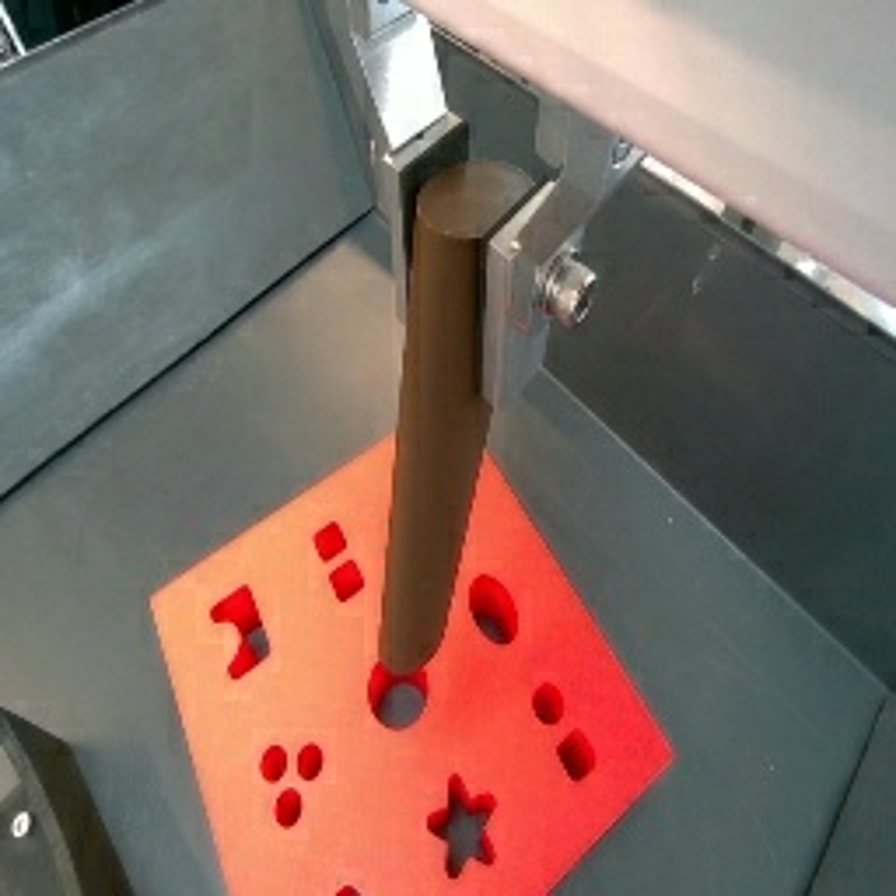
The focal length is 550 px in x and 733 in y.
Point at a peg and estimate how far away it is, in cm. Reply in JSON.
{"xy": [428, 421], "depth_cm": 14.9}
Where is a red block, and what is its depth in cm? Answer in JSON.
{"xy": [316, 684], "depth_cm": 31.8}
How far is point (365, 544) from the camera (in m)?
0.357
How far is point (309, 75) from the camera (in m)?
0.510
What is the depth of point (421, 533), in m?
0.176
